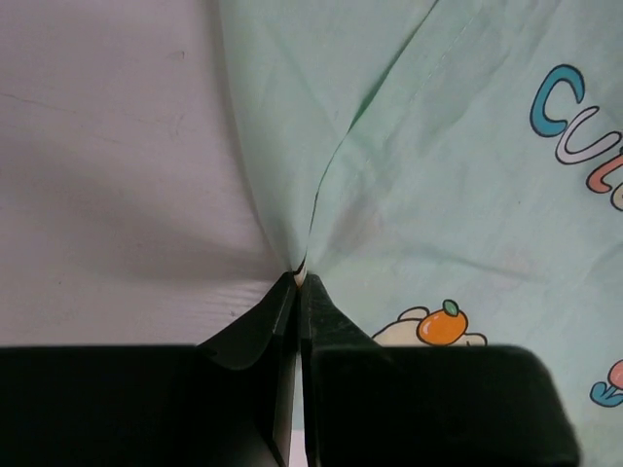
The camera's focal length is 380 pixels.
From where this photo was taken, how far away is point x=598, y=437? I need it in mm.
238 millimetres

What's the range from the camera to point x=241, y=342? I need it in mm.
80 millimetres

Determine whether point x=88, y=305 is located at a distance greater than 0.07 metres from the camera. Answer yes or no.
yes

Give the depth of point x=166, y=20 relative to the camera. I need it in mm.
112 millimetres

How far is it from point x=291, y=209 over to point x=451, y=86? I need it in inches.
2.9 inches

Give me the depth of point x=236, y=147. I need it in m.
0.129 metres

